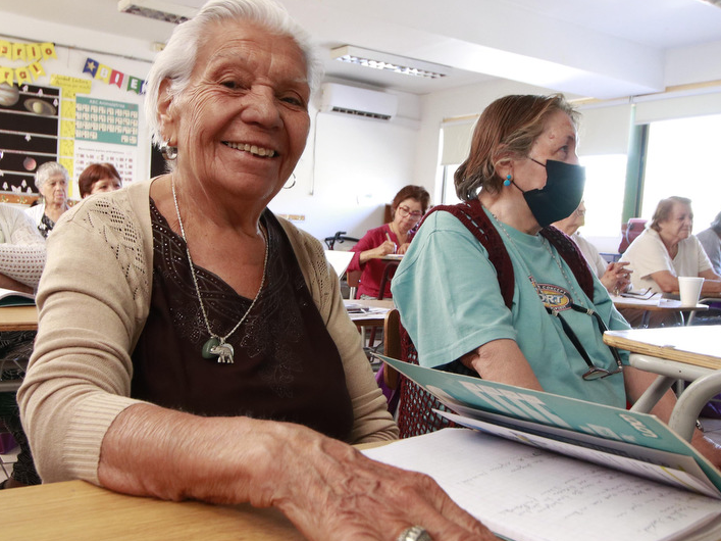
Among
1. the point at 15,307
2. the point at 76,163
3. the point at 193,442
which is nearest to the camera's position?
the point at 193,442

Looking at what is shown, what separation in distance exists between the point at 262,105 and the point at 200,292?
30cm

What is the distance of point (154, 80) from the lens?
46.7 inches

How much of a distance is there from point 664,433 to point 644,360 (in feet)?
3.08

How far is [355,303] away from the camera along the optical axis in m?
3.21

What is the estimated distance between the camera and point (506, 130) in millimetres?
1718

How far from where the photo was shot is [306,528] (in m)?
0.47

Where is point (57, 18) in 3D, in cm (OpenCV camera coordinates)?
(-306, -255, 749)

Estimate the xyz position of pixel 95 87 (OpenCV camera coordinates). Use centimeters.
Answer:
(-283, -196, 787)

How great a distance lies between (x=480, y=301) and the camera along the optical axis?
1353 mm

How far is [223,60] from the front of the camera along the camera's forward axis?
3.58ft

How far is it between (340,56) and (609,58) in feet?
9.24

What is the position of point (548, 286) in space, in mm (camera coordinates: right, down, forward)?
(406, 34, 1508)

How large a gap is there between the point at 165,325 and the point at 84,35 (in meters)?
7.74

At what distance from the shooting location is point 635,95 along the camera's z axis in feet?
25.1

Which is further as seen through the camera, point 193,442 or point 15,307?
point 15,307

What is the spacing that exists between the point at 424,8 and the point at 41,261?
14.5 feet

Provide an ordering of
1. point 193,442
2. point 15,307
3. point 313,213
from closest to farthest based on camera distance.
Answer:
point 193,442, point 15,307, point 313,213

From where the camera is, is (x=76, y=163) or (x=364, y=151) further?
(x=364, y=151)

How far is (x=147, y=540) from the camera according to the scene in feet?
1.56

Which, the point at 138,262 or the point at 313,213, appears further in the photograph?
the point at 313,213

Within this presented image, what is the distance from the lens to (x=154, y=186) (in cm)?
112

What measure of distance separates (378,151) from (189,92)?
30.2ft
